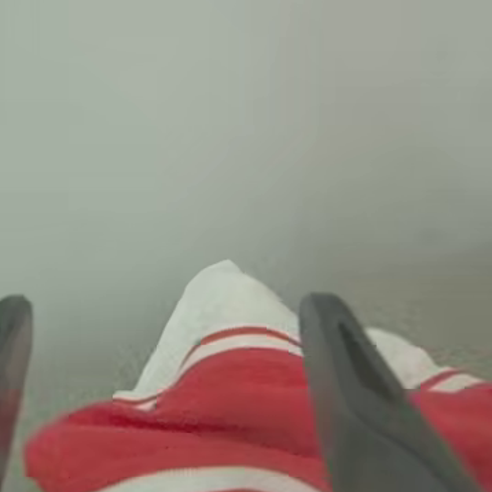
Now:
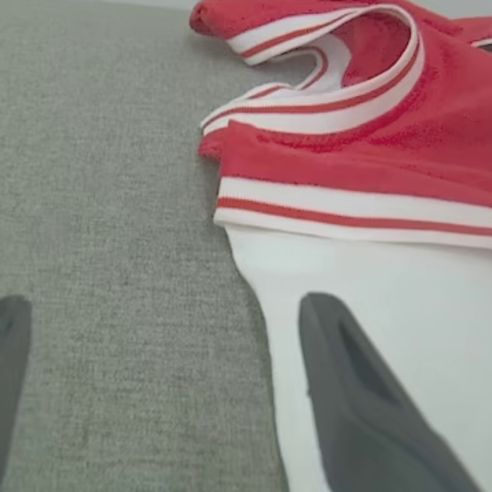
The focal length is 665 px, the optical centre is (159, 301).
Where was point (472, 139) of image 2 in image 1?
out of view
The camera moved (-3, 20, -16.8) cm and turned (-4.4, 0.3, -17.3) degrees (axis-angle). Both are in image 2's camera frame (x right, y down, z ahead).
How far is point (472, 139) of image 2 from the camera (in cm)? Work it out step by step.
In image 1: out of view, so can't triangulate
Estimated depth ≈ 25.6 cm
